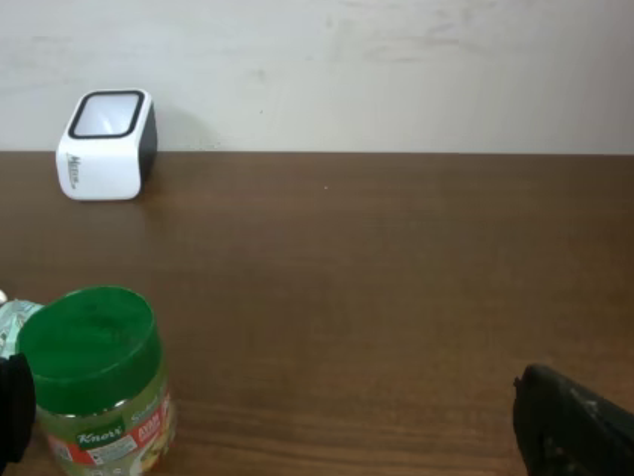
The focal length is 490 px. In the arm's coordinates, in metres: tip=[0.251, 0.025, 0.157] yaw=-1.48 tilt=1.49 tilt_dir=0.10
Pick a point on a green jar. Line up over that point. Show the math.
Green jar: at (89, 345)
Spot straight below the gripper: below the picture
Gap right in the picture ≈ -0.086 m
Gap up in the picture ≈ 0.102 m
Picture right, in the arm's axes = (cos(yaw), sin(yaw)) = (cos(-1.48), sin(-1.48)) = (0.091, -0.996)
Picture up, in the arm's axes = (-sin(yaw), cos(yaw)) = (0.996, 0.091)
Move = gap right × picture right + gap up × picture up = -0.086 × (0.091, -0.996) + 0.102 × (0.996, 0.091) = (0.094, 0.095) m
Goal = tip + move = (0.251, 0.025) + (0.094, 0.095) = (0.345, 0.120) m
Distance to move = √(0.094² + 0.095²) = 0.134 m
Lined up before moving (within 0.02 m)? 0.134 ≥ 0.02, so no
